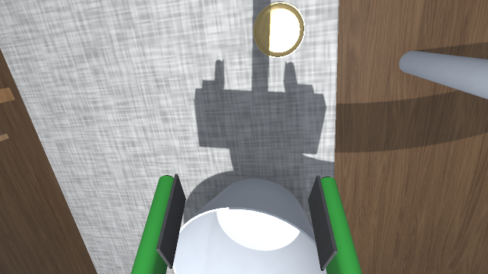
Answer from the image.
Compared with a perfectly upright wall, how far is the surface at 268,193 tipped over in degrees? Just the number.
15
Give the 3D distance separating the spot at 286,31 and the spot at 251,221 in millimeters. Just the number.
372
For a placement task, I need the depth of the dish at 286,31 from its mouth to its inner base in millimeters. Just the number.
10
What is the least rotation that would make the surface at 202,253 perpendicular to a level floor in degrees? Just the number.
15
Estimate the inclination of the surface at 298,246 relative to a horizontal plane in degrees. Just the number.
75
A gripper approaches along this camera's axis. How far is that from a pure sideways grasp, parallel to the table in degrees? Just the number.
66
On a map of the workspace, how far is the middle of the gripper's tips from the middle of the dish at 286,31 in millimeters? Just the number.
79
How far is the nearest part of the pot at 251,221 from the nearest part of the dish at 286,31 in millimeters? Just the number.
215
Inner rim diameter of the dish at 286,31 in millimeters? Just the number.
74
